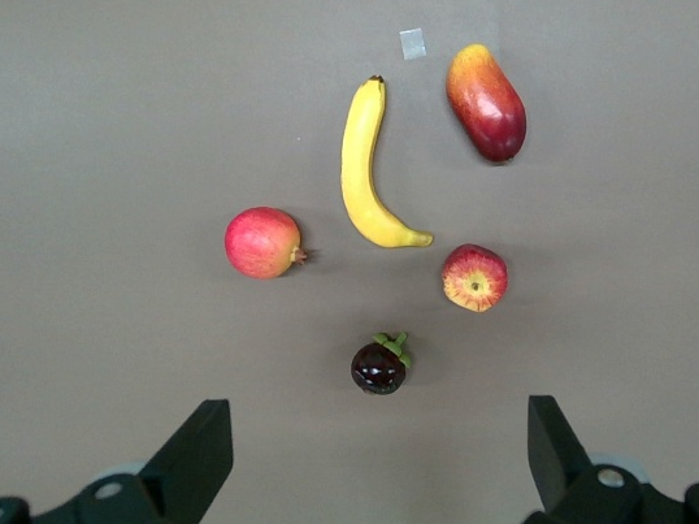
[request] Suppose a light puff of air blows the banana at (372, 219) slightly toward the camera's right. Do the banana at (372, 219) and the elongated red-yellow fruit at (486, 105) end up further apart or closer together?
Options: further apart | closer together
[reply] closer together
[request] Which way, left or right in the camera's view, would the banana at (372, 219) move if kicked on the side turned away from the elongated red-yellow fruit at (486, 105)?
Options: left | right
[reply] right
